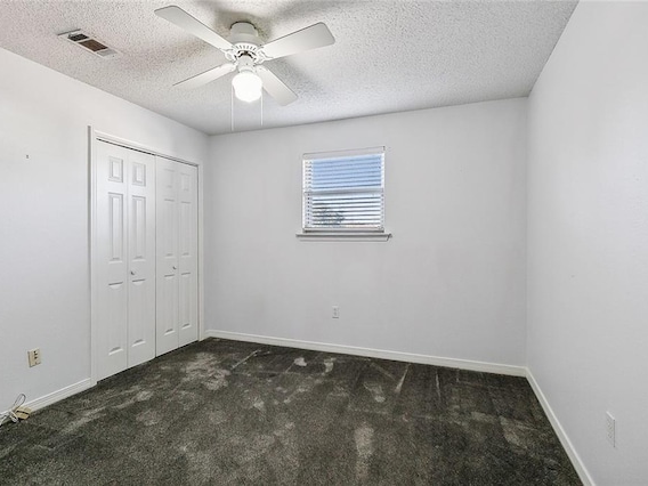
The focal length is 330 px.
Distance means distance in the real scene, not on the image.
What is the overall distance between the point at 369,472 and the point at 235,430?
2.91 ft

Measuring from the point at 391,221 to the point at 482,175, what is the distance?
0.92 meters

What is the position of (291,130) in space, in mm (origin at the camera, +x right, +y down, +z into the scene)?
(-366, -1263, 3704)

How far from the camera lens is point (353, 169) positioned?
351 centimetres

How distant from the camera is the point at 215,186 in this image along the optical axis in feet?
13.3

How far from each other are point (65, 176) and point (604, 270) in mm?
3496

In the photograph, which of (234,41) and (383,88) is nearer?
(234,41)

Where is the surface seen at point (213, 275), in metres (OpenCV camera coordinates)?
(-1.36, 0.40, 4.08)

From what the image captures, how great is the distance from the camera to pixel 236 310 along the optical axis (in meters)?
3.98

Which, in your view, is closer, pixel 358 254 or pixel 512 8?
pixel 512 8

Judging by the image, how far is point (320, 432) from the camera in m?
2.08

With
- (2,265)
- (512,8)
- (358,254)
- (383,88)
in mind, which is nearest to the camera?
(512,8)

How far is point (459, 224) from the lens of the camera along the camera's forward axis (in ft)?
10.2

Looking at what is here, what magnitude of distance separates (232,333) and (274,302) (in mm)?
708

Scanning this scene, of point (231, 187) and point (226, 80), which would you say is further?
point (231, 187)

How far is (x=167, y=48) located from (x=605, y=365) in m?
2.98

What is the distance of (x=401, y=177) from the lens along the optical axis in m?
3.29

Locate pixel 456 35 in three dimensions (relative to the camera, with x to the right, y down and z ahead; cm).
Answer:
(81, -126, 201)

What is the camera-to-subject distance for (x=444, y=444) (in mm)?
1972

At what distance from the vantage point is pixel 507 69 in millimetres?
2409

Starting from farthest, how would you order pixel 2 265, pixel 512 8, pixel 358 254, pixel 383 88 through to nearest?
pixel 358 254 → pixel 383 88 → pixel 2 265 → pixel 512 8

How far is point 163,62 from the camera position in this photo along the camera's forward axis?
7.66 feet

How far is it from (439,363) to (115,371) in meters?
2.99
